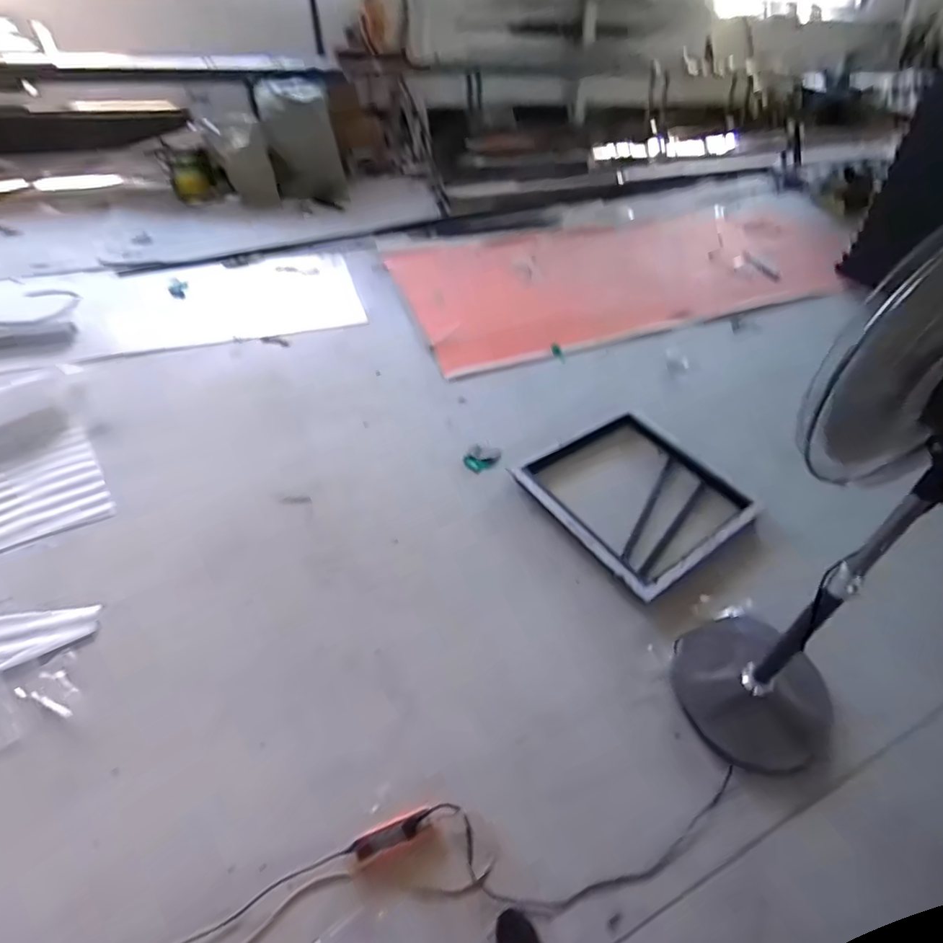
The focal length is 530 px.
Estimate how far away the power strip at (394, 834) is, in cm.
120.1
